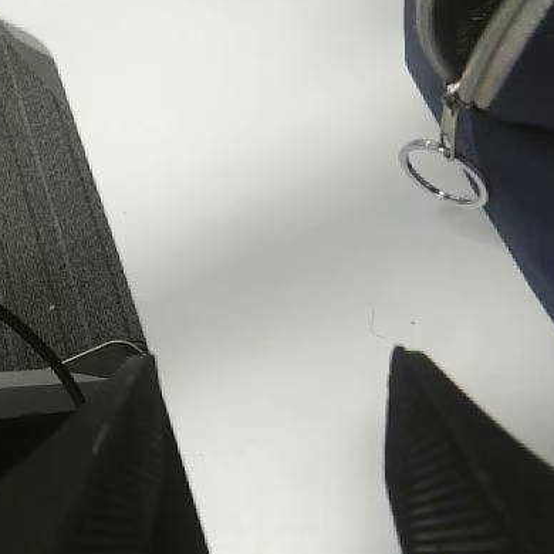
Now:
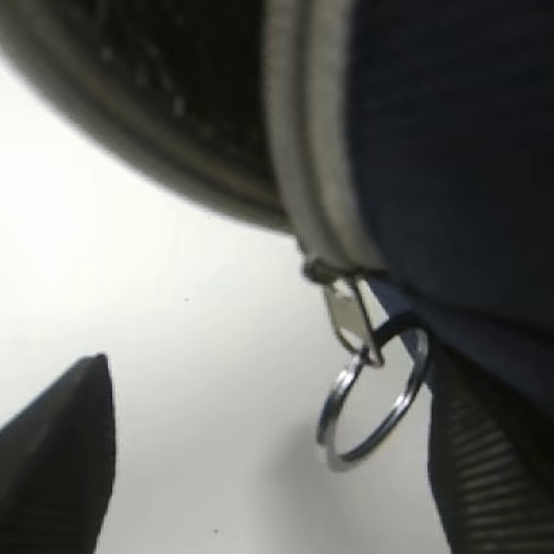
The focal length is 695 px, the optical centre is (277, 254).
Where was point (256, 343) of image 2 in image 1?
[348, 180]
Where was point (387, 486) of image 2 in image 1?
[442, 267]
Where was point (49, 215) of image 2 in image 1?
[172, 87]
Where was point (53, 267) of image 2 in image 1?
[183, 126]
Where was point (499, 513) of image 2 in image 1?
on the gripper
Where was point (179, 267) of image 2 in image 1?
[285, 128]
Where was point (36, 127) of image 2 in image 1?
[149, 16]
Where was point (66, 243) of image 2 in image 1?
[190, 109]
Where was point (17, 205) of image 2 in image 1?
[144, 78]
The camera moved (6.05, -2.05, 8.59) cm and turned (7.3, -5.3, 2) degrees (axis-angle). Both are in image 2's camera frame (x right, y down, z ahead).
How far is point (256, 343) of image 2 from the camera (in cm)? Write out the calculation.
Same point in image 1: (348, 180)
Lens distortion: small
Without the rotation = (348, 180) rotated by (-7.3, 5.3, -2) degrees = (412, 265)
Disparity in x = 412 - 256 = 156 px
Pixels from centre = 412 - 277 = 135 px
Depth = (focal length · move right - pixels from centre · move ahead) / disparity = (695 · 6.05 - 135 · 8.59) / 156 = (4204.75 - 1159.65) / 156 = 3045.1 / 156 = 19.5 cm
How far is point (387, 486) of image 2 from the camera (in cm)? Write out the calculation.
Same point in image 1: (442, 267)
Lens distortion: small
Without the rotation = (442, 267) rotated by (-7.3, 5.3, -2) degrees = (516, 351)
Disparity in y = 351 - 486 = -135 px
Pixels from centre = 351 - 254 = 97 px
Depth = (focal length · move down - pixels from centre · move ahead) / disparity = (695 · (-2.05) - 97 · 8.59) / (-135) = (-1424.75 - 833.23) / (-135) = -2257.98 / (-135) = 16.7 cm
